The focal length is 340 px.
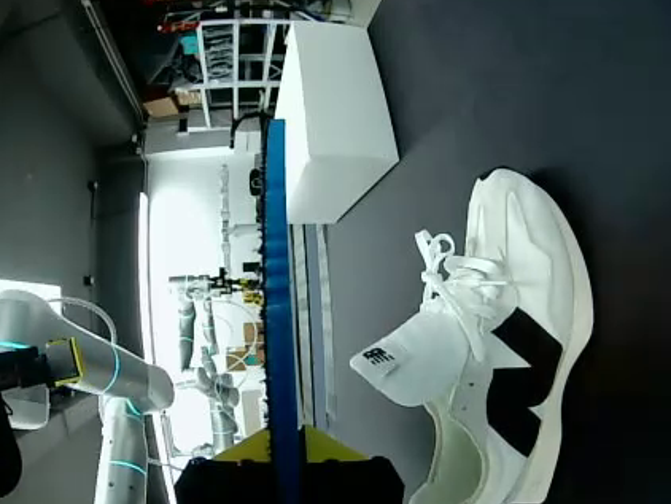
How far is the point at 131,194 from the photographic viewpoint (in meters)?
4.298

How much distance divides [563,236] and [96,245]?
17.339ft

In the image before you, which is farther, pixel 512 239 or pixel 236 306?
pixel 236 306

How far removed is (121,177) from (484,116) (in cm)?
530.2

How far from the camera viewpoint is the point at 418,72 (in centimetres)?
41.1

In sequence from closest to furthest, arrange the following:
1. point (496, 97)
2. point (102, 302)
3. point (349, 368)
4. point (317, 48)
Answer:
point (496, 97) → point (317, 48) → point (349, 368) → point (102, 302)

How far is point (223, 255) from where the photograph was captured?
3976 millimetres

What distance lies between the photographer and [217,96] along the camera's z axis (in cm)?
420.0

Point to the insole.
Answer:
(277,310)

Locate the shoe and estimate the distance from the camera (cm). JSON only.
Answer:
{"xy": [490, 374], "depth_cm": 19.5}

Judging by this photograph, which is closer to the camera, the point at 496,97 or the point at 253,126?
the point at 496,97

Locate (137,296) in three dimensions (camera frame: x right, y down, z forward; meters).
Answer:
(-2.796, 0.562, 4.121)

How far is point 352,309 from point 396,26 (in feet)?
1.917

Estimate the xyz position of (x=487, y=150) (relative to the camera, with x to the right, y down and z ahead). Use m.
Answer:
(0.157, -0.108, 0.309)

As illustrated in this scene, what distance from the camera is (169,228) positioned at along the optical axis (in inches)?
172.41

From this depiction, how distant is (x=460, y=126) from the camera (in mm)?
347

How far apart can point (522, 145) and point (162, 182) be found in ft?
16.808

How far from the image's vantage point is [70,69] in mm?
2452

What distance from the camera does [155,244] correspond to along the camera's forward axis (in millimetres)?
4326
